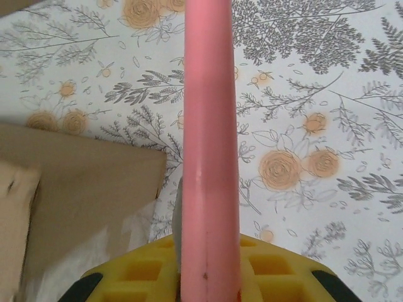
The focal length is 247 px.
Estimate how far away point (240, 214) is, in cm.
24.3
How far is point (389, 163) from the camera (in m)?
0.23
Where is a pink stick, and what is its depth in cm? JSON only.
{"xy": [209, 126], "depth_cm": 5.4}
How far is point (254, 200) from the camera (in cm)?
24.1
